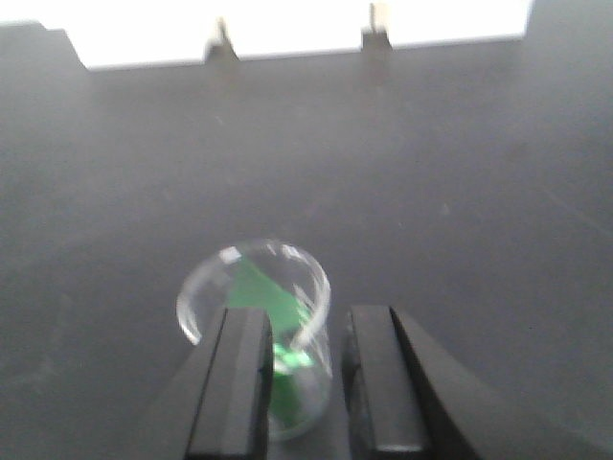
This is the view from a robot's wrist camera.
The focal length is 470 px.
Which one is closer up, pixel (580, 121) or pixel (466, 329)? Pixel (466, 329)
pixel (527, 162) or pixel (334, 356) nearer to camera Pixel (334, 356)
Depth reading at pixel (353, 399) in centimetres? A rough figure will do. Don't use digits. Nine centimetres
